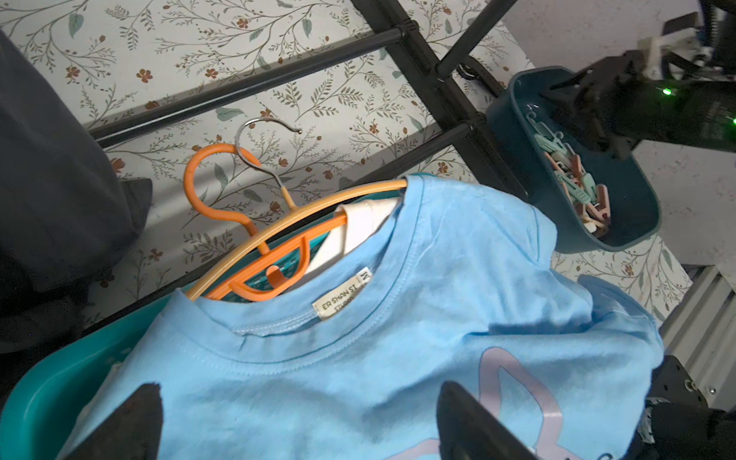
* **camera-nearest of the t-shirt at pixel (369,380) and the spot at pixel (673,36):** the t-shirt at pixel (369,380)
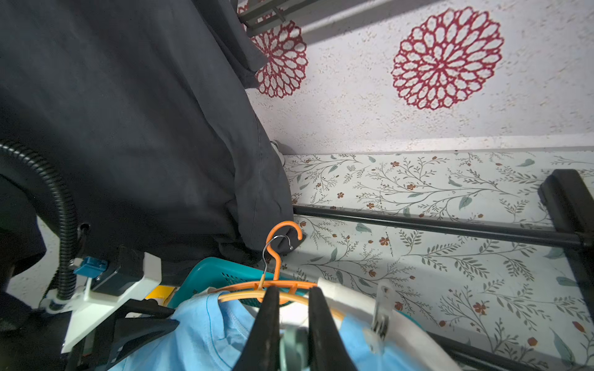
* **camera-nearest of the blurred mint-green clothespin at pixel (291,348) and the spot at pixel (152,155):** the blurred mint-green clothespin at pixel (291,348)
